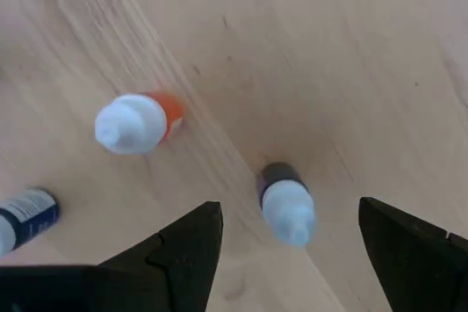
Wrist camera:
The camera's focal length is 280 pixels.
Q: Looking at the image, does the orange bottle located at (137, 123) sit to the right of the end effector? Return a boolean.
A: false
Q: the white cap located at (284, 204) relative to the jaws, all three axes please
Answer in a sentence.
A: Shift 0.2 inches left, 0.4 inches up and 0.6 inches back.
